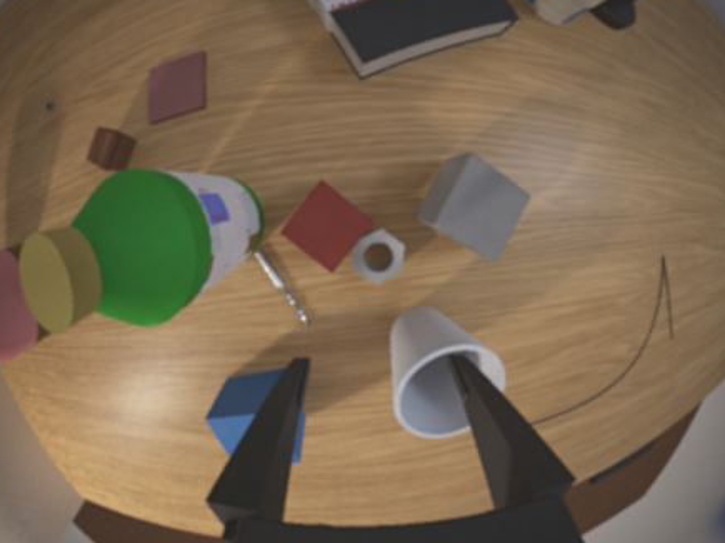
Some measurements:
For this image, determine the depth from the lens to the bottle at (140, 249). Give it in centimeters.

8.0 cm.

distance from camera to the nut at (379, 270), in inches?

Roughly 8.0 in.

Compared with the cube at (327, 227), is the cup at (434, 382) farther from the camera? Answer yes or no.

Yes

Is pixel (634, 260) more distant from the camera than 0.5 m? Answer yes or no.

No

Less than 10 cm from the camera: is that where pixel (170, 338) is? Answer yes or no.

No

